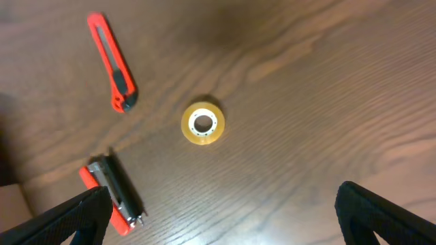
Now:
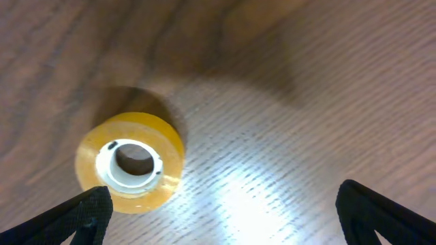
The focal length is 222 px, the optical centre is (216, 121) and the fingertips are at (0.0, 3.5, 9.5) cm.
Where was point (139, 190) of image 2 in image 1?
[203, 135]
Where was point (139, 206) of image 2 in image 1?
[203, 141]
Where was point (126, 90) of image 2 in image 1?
[204, 95]
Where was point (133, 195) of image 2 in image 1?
[200, 137]
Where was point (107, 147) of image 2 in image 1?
[195, 113]
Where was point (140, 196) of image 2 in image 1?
[204, 137]
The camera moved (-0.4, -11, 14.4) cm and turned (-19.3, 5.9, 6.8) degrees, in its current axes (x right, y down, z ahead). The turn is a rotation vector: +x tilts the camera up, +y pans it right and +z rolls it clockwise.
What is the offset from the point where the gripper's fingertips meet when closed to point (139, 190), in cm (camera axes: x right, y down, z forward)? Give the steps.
Match in image 1: (203, 135)
Lens distortion: small
Without the rotation = (203, 135) rotated by (19.3, -5.9, -6.8) degrees = (176, 61)
Disparity in y = 61 - 190 = -129 px
Pixels from centre = 61 - 121 = -60 px
Depth = (focal length * move down - pixels from centre * move ahead) / disparity = (222 * (-11) - (-60) * 14.4) / (-129) = (-2442 - (-864)) / (-129) = -1578 / (-129) = 12.2 cm
Right of the camera = (x - centre x) * depth / focal length = (139 - 216) * 12.2 / 222 = -4.2 cm
Down from the camera = (y - centre y) * depth / focal length = (190 - 121) * 12.2 / 222 = 3.8 cm
From the fingertips = (right, down, depth) - fingertips = (-4.2, 3.8, 12.2) - (0.0, 3.5, 9.5) = (-4.2, 0.3, 2.7) cm
Between the fingers? no
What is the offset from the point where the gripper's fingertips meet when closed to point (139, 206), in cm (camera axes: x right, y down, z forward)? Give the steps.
Match in image 1: (203, 141)
Lens distortion: small
Without the rotation = (203, 141) rotated by (19.3, -5.9, -6.8) degrees = (177, 68)
Disparity in y = 68 - 206 = -138 px
Pixels from centre = 68 - 121 = -53 px
Depth = (focal length * move down - pixels from centre * move ahead) / disparity = (222 * (-11) - (-53) * 14.4) / (-138) = (-2442 - (-763.2)) / (-138) = -1678.8 / (-138) = 12.2 cm
Right of the camera = (x - centre x) * depth / focal length = (139 - 216) * 12.2 / 222 = -4.2 cm
Down from the camera = (y - centre y) * depth / focal length = (206 - 121) * 12.2 / 222 = 4.7 cm
From the fingertips = (right, down, depth) - fingertips = (-4.2, 4.7, 12.2) - (0.0, 3.5, 9.5) = (-4.2, 1.2, 2.7) cm
Between the fingers? no
